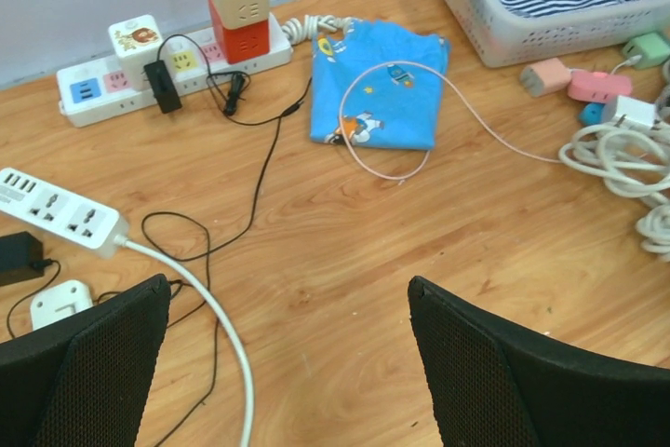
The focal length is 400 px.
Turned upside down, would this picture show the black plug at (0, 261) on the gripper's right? Yes.
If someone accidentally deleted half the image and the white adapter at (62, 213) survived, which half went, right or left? Right.
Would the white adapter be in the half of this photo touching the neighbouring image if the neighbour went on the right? No.
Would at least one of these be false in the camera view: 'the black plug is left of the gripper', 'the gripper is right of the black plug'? No.
